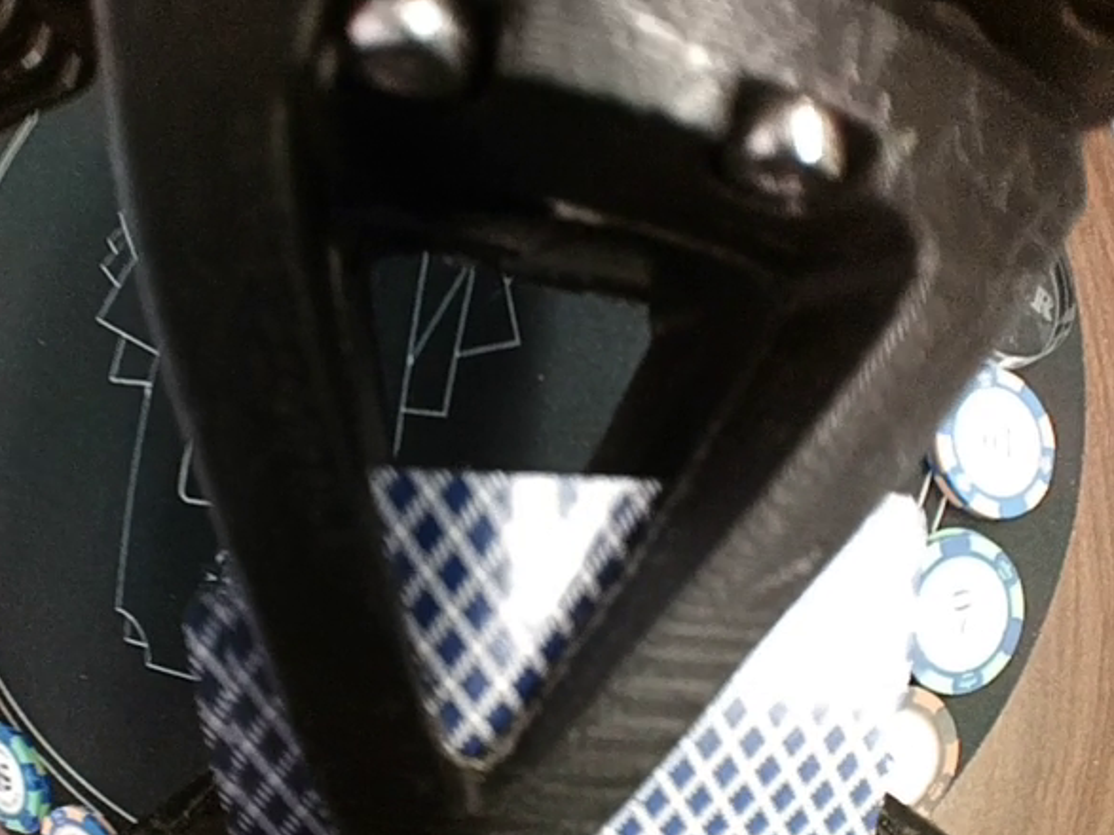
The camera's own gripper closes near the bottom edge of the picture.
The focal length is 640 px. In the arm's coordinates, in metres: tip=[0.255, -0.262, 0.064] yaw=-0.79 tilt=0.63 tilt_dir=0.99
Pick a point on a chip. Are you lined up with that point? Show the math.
Chip: at (972, 596)
Where the gripper would land if it went straight down: (566, 733)
Gap right in the picture ≈ 0.102 m
Gap up in the picture ≈ 0.029 m
Picture right, in the arm's axes = (cos(yaw), sin(yaw)) = (cos(-0.79), sin(-0.79)) = (0.704, -0.710)
Picture up, in the arm's axes = (-sin(yaw), cos(yaw)) = (0.710, 0.704)
Move = gap right × picture right + gap up × picture up = 0.102 × (0.704, -0.710) + 0.029 × (0.710, 0.704) = (0.092, -0.052) m
Target = tip + move = (0.255, -0.262) + (0.092, -0.052) = (0.347, -0.314) m
Distance to move = √(0.092² + (-0.052)²) = 0.106 m
Lined up (within 0.02 m)? 0.106 ≥ 0.02, so no
